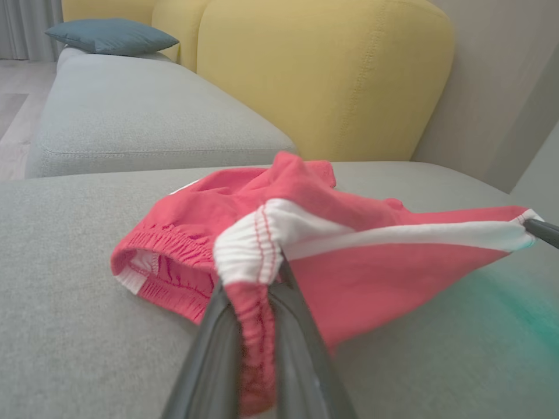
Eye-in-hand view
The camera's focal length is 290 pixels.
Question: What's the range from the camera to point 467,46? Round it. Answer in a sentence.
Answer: The distance from the camera to point 467,46 comes out to 71cm.

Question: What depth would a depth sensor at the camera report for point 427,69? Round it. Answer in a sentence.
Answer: The estimated depth of point 427,69 from the camera is 66cm.

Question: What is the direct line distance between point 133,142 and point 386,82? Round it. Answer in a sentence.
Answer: The estimated distance from point 386,82 to point 133,142 is 53cm.

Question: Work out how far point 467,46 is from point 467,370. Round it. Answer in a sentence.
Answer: The direct distance between point 467,46 and point 467,370 works out to 77cm.

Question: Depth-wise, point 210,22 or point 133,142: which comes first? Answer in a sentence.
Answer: For point 210,22 versus point 133,142, closer to the camera is point 133,142.

